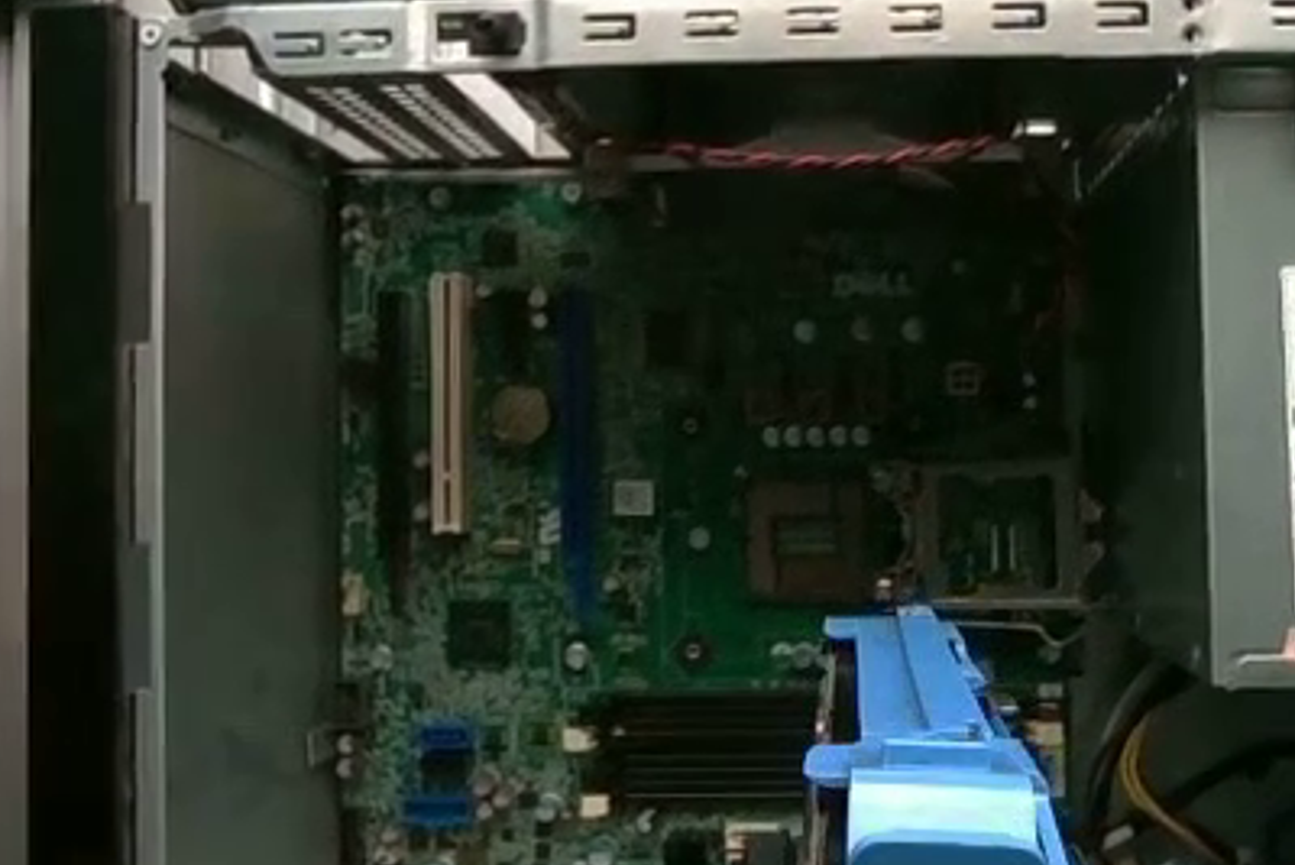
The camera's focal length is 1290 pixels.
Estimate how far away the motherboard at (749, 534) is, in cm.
42.4
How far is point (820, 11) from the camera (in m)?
0.275
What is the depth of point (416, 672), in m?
0.426
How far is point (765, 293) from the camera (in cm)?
42.6
